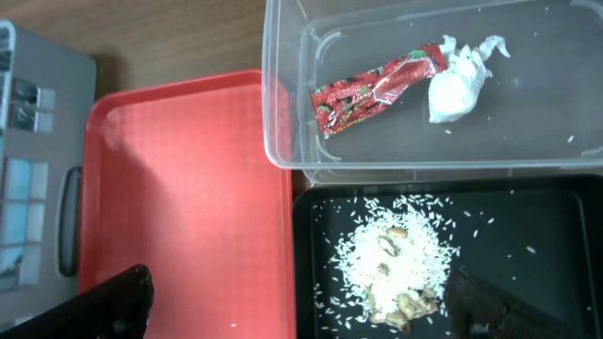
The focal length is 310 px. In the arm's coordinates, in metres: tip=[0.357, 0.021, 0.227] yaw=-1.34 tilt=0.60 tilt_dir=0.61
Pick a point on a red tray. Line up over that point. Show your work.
Red tray: at (187, 191)
Where the gripper would land: (354, 228)
Gap right in the picture ≈ -0.206 m
Gap up in the picture ≈ 0.040 m
Picture right, in the arm's axes = (cos(yaw), sin(yaw)) = (cos(-1.34), sin(-1.34)) = (0.229, -0.973)
Picture up, in the arm's axes = (-sin(yaw), cos(yaw)) = (0.973, 0.229)
Move = gap right × picture right + gap up × picture up = -0.206 × (0.229, -0.973) + 0.040 × (0.973, 0.229) = (-0.008, 0.210) m
Goal = tip + move = (0.357, 0.021) + (-0.008, 0.210) = (0.349, 0.231) m
Length of the move = √((-0.008)² + 0.210²) = 0.210 m
Already lined up (within 0.02 m)? 0.210 ≥ 0.02, so no
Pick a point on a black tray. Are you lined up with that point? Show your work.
Black tray: at (545, 210)
Where the gripper would land: (354, 228)
Gap right in the picture ≈ 0.172 m
Gap up in the picture ≈ 0.019 m
Picture right, in the arm's axes = (cos(yaw), sin(yaw)) = (cos(-1.34), sin(-1.34)) = (0.229, -0.973)
Picture up, in the arm's axes = (-sin(yaw), cos(yaw)) = (0.973, 0.229)
Move = gap right × picture right + gap up × picture up = 0.172 × (0.229, -0.973) + 0.019 × (0.973, 0.229) = (0.058, -0.163) m
Goal = tip + move = (0.357, 0.021) + (0.058, -0.163) = (0.415, -0.142) m
Length of the move = √(0.058² + (-0.163)²) = 0.173 m
Lined up (within 0.02 m)? 0.173 ≥ 0.02, so no
